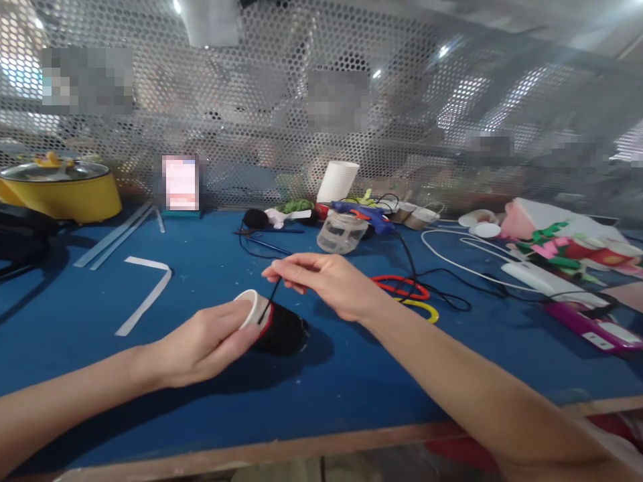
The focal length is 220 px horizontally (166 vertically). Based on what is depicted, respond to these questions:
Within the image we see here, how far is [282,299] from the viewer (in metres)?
0.326

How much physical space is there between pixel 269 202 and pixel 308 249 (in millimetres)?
268

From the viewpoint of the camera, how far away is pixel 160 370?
144 mm

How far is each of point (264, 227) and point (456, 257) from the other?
1.579ft

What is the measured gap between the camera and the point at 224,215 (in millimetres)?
538

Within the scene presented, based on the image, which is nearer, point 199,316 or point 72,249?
point 199,316

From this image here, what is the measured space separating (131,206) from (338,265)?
571 millimetres

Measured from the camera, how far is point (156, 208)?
47.8 centimetres

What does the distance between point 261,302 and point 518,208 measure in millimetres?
916

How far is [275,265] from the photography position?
20.8 centimetres

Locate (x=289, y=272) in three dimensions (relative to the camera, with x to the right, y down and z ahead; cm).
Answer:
(-3.1, 4.1, 20.6)

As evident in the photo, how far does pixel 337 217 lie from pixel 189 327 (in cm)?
33.9

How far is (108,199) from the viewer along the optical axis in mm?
373

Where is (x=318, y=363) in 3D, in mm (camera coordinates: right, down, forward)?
(-6, 192, 258)

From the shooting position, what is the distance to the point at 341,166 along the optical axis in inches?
21.00

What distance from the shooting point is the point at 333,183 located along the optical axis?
548 mm

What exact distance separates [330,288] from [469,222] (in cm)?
79.5

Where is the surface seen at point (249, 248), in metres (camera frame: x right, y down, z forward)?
(-0.150, 0.020, 0.428)

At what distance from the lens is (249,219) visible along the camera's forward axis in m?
0.493
